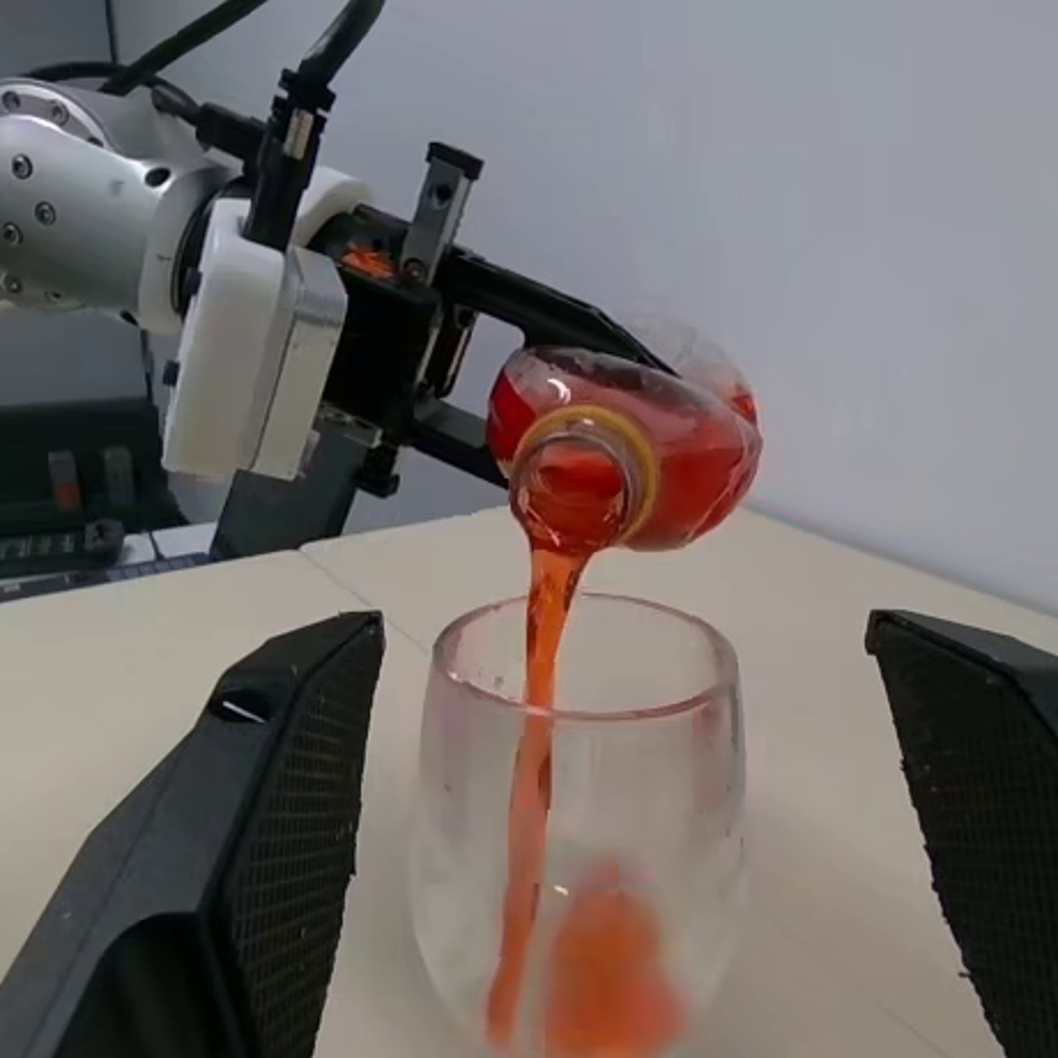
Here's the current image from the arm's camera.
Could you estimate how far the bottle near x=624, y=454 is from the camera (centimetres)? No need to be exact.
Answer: about 18 cm
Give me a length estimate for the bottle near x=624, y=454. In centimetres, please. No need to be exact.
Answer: about 6 cm
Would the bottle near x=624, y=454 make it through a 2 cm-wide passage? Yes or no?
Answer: no
